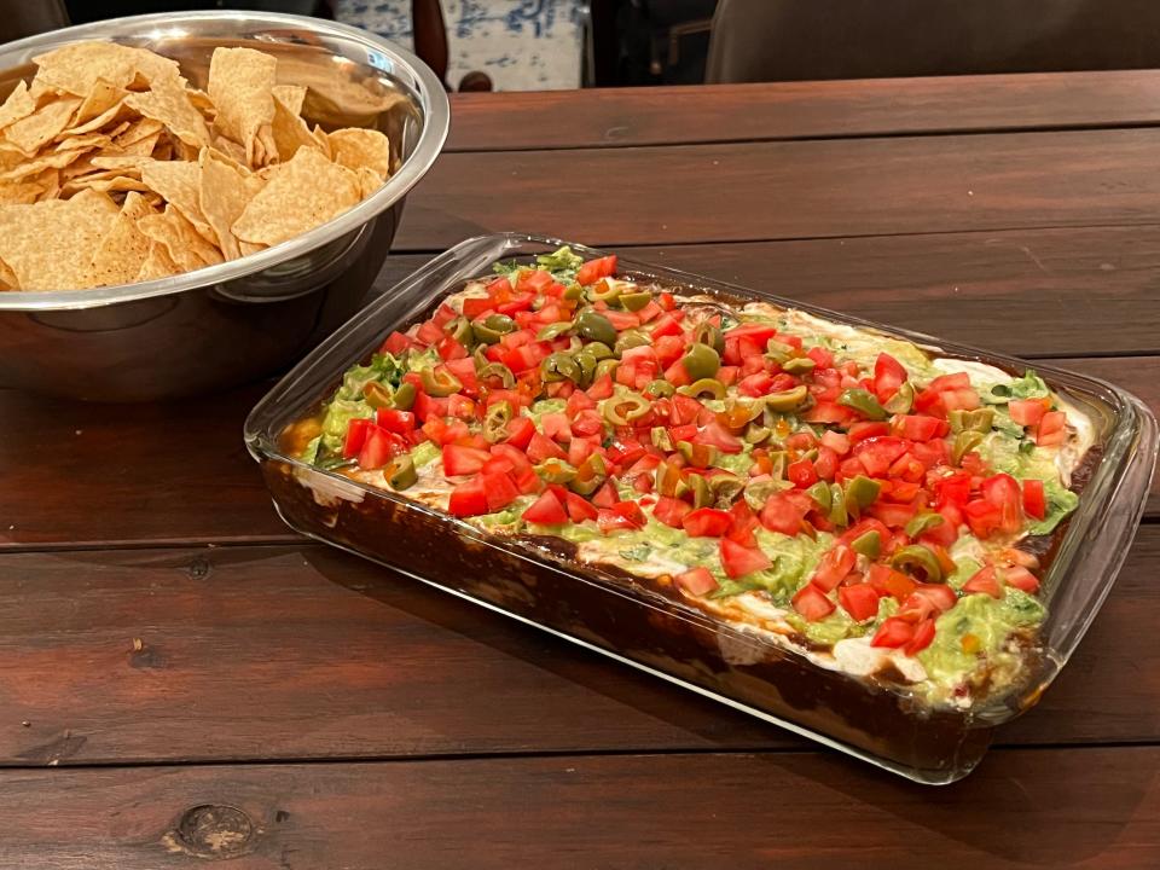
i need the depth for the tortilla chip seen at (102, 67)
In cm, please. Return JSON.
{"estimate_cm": 92.7}
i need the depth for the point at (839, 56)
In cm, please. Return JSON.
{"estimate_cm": 122.8}
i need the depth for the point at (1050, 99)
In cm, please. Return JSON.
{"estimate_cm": 111.1}
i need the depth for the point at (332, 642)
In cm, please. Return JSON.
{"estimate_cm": 77.7}
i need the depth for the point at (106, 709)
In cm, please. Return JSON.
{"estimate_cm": 75.4}
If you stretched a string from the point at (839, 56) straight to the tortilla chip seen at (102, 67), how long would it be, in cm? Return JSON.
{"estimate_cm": 51.5}
